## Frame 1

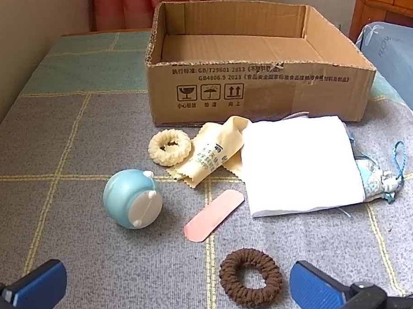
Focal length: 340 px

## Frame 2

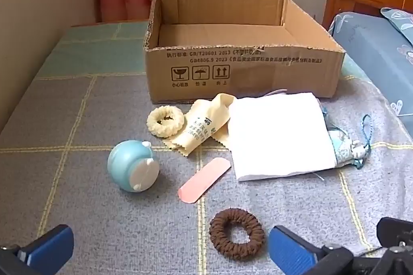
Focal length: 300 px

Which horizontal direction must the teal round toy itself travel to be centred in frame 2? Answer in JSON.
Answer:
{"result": "right"}
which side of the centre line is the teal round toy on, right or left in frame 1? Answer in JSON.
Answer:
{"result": "left"}
